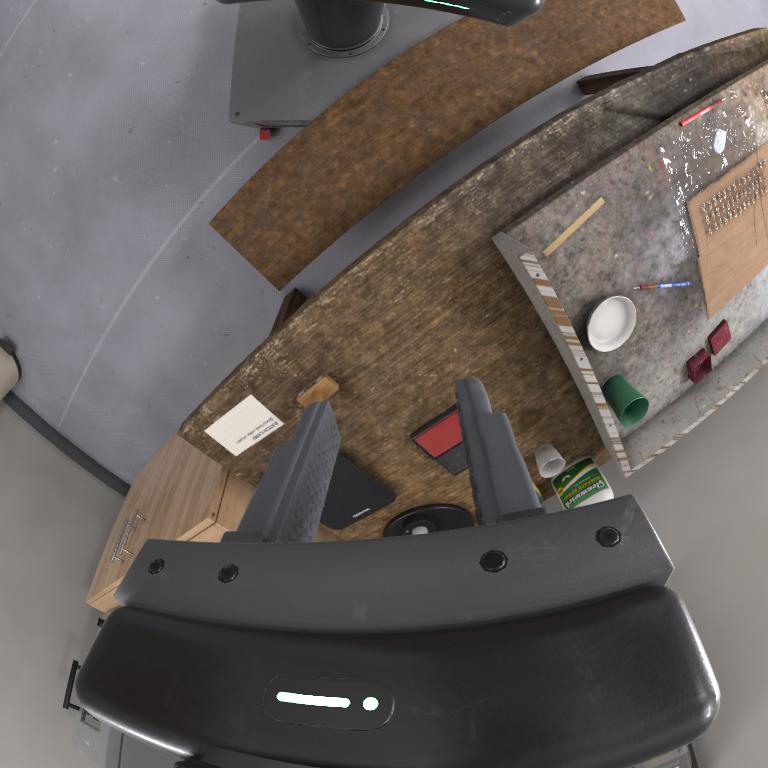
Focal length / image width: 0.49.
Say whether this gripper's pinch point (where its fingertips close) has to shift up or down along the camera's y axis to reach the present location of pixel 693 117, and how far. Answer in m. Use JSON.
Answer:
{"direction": "up", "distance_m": 0.380}

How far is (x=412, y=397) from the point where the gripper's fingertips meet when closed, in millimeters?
432

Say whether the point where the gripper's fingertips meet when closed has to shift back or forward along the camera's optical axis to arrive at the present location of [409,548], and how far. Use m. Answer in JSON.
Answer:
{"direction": "back", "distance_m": 0.091}

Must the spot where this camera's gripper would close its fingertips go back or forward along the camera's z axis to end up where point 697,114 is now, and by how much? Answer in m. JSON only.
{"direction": "forward", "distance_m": 0.142}

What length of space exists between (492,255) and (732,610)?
0.804 m

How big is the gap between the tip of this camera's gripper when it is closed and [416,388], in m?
0.423

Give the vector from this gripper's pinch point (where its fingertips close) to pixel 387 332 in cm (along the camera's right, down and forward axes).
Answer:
(0.0, -8.2, 36.2)

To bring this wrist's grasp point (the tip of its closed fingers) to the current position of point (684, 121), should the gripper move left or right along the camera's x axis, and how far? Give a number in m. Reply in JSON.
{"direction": "right", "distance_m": 0.405}

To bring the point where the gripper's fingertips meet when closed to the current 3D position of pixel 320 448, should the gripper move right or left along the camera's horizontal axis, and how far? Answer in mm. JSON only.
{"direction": "left", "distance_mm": 27}

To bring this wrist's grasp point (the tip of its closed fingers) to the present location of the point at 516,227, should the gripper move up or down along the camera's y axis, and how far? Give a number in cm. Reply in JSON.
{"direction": "up", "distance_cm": 19.9}

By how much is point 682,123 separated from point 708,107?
73 mm

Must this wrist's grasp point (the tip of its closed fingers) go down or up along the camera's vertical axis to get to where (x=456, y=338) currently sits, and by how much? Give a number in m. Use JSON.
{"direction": "up", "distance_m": 0.076}

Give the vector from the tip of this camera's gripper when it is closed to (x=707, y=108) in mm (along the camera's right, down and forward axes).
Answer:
(456, -403, 133)

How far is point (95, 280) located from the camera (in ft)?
3.509

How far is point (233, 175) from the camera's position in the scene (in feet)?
3.138

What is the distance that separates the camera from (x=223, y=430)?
59.3 centimetres

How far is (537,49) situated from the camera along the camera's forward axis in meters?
0.494

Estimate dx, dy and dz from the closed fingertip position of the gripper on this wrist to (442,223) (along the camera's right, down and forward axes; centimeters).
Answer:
(6.8, -21.0, 28.0)

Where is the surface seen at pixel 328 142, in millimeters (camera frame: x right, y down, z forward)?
(-104, -452, 601)
